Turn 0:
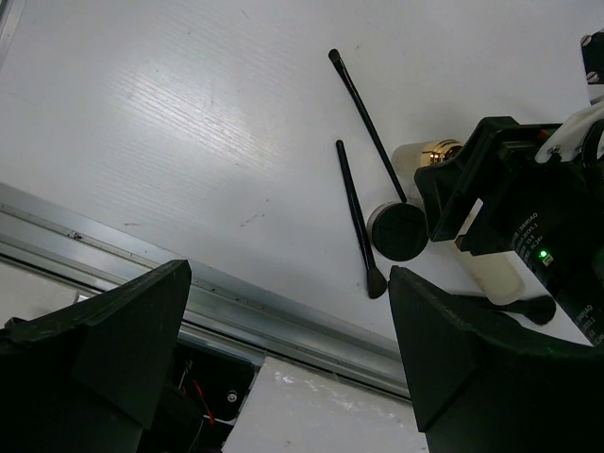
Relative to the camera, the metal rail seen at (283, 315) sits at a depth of 425 millimetres.
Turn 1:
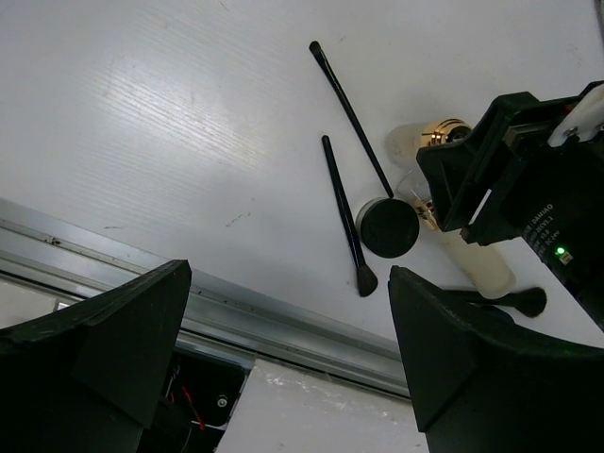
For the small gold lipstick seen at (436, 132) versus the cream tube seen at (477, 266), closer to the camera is the small gold lipstick.
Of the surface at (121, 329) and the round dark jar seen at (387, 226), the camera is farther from the round dark jar seen at (387, 226).
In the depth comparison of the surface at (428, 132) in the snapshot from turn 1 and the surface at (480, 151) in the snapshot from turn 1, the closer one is the surface at (480, 151) in the snapshot from turn 1.
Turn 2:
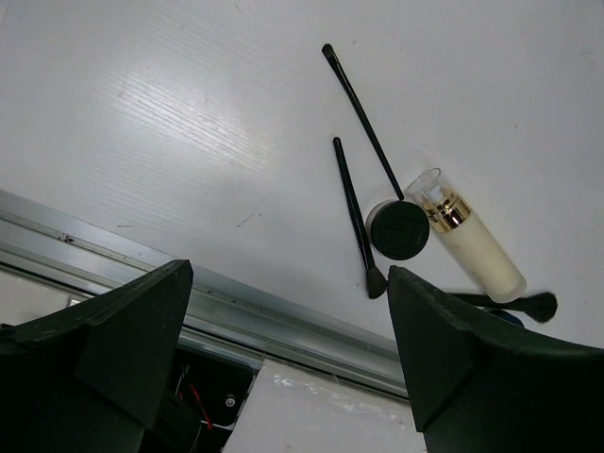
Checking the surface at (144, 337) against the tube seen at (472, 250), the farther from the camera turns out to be the tube seen at (472, 250).
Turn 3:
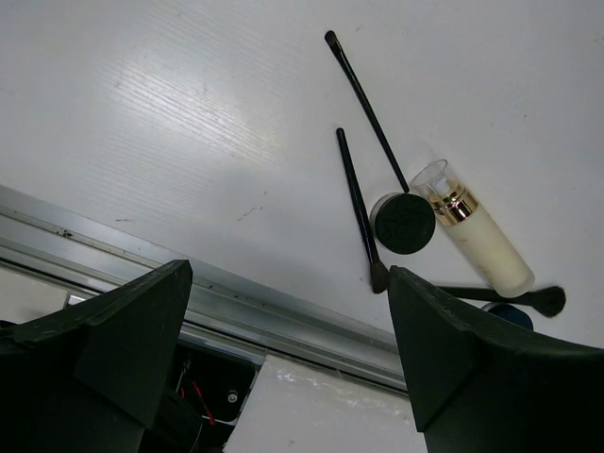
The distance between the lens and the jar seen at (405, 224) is 370 millimetres.
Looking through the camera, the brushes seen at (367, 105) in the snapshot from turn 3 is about 367 millimetres away.
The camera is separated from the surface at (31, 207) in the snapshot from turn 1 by 340 millimetres.
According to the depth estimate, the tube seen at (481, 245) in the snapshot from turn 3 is 378 millimetres from the camera.
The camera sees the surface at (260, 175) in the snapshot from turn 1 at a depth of 374 millimetres.
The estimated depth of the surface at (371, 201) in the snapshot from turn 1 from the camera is 394 millimetres.
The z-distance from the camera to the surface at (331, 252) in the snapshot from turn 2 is 399 millimetres.
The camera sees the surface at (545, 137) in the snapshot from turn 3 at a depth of 407 millimetres.
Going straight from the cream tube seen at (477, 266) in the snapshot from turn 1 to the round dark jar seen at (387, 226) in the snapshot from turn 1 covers 111 millimetres.
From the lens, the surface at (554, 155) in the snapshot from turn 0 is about 206 millimetres away.
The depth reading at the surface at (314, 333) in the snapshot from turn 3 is 422 millimetres.
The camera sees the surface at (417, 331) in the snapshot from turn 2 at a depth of 109 millimetres.
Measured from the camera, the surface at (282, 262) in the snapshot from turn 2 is 392 millimetres away.
